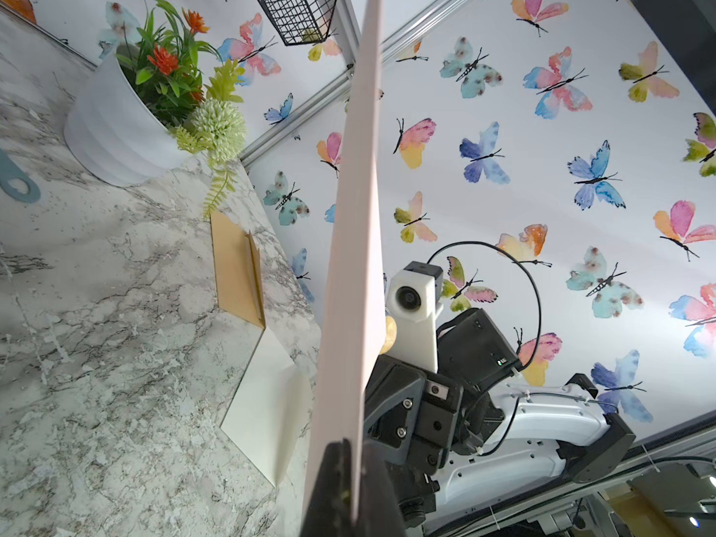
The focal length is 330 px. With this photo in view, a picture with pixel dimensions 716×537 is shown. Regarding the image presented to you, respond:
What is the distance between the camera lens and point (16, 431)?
0.711ft

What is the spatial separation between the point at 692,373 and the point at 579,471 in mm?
493

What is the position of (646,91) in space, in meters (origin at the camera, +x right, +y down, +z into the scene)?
(0.619, -0.358, 0.733)

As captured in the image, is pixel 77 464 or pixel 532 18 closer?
pixel 77 464

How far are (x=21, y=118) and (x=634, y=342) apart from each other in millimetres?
1071

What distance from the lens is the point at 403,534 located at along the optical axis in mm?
65

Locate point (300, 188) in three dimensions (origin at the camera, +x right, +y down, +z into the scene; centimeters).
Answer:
(-16.3, -21.1, 92.2)

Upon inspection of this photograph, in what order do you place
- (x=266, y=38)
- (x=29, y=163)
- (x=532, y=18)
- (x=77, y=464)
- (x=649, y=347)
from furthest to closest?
1. (x=532, y=18)
2. (x=649, y=347)
3. (x=266, y=38)
4. (x=29, y=163)
5. (x=77, y=464)

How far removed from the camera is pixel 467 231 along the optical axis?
0.815m

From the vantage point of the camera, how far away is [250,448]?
0.414m

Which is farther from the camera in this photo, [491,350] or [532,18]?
[532,18]

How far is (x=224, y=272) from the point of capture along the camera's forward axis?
1.804 feet

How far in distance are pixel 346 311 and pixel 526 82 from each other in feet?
2.974

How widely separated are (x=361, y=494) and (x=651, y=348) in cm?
90.4

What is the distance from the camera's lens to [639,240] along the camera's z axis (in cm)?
73.0

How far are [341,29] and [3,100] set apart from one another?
60.9 cm

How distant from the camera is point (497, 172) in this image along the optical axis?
0.803 metres

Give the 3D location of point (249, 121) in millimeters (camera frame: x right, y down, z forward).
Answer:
(-278, -351, 827)

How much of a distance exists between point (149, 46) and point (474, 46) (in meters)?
0.757

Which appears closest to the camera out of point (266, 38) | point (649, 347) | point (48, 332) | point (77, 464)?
point (77, 464)

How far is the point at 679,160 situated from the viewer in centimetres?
71.5

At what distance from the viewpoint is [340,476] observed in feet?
0.239

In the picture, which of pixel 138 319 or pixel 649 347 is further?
pixel 649 347
